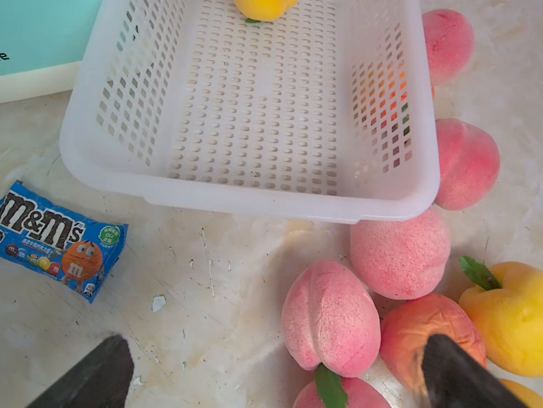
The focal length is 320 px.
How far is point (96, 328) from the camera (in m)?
0.26
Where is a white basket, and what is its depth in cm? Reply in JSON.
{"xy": [221, 113], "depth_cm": 33.3}
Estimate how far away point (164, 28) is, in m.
0.32
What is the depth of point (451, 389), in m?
0.08
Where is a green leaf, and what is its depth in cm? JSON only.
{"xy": [330, 390], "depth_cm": 20.6}
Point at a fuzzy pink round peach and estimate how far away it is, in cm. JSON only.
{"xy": [330, 317], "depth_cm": 21.6}
